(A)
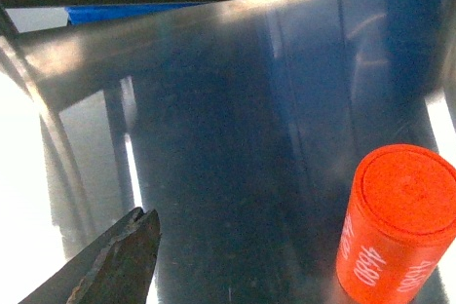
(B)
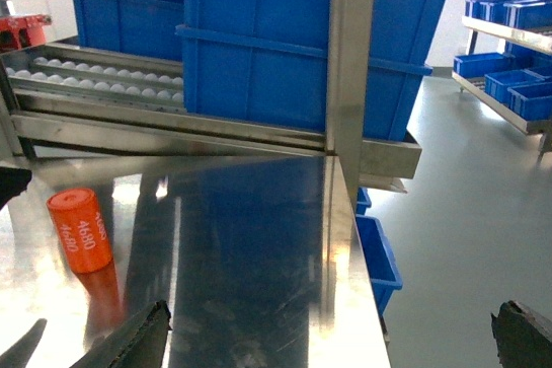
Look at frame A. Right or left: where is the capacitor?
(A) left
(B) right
(B)
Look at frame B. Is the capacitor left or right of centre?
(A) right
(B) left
(B)
